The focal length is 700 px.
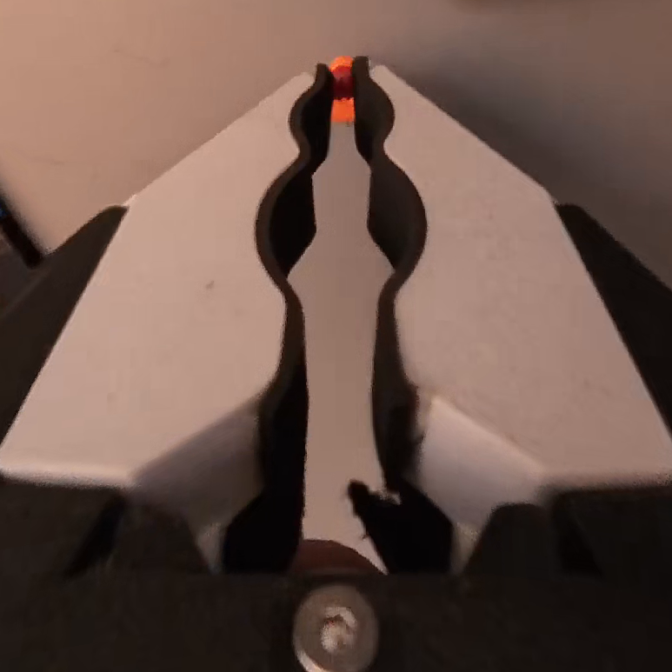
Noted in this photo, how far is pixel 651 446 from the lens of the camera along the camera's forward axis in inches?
2.77

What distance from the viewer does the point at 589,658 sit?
5.6 centimetres

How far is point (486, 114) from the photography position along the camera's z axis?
0.531 ft

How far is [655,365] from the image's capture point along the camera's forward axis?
3.00 inches

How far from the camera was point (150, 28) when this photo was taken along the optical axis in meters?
0.155

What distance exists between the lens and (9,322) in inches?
3.16

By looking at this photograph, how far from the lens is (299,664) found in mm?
56

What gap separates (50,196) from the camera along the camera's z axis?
0.179 meters
